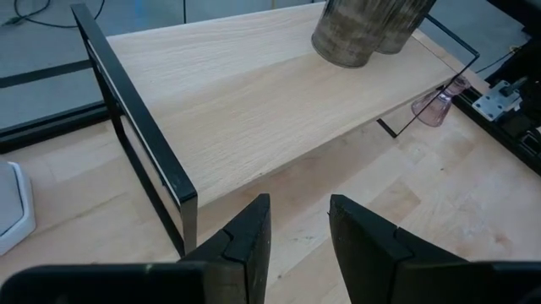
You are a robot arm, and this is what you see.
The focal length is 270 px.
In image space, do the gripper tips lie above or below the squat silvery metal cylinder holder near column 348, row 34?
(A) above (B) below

B

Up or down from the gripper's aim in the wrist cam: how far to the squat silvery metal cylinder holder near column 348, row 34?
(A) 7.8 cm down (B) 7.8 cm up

B

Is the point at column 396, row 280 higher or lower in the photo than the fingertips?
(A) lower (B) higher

A

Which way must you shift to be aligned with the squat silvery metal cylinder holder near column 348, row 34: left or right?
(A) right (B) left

A

